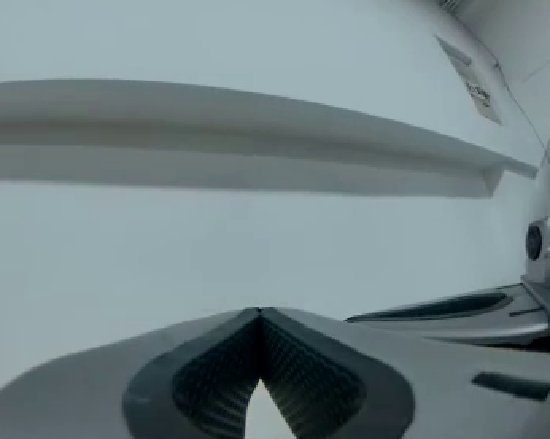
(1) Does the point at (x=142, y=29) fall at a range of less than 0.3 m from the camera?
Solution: No.
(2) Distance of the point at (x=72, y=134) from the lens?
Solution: 0.439 m.
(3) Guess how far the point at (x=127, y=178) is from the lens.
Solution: 0.475 m.
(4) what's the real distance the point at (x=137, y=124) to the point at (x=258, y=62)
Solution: 0.329 m.
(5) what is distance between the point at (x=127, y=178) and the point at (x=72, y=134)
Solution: 0.195 m.
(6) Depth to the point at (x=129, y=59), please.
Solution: 0.368 m.
